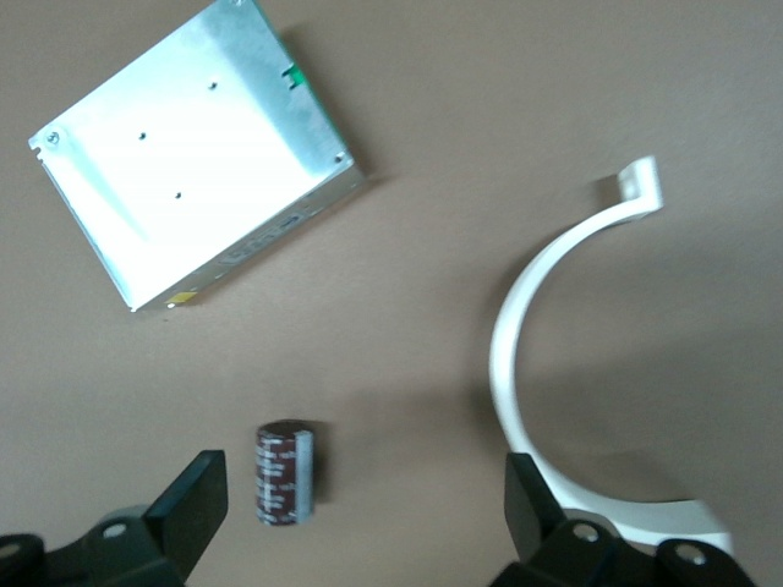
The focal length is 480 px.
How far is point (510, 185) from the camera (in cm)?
24.6
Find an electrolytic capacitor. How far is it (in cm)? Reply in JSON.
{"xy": [284, 443], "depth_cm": 23.4}
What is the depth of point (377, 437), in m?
0.258
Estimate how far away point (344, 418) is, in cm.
25.9
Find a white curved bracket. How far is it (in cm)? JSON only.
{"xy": [642, 522], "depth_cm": 22.8}
